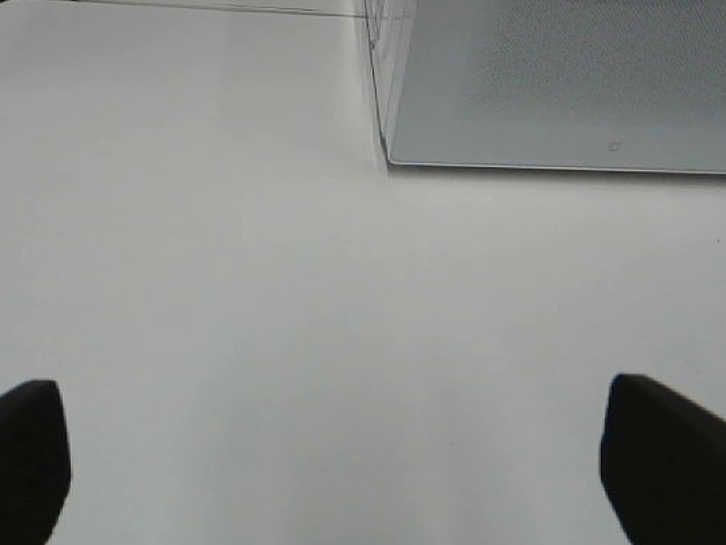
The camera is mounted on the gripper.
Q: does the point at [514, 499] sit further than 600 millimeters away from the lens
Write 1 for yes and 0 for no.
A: 0
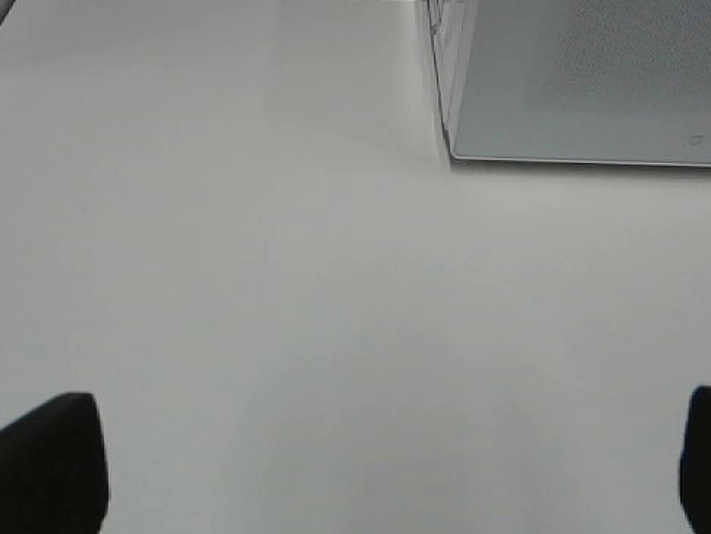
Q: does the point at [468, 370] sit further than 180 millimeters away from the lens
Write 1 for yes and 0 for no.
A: 1
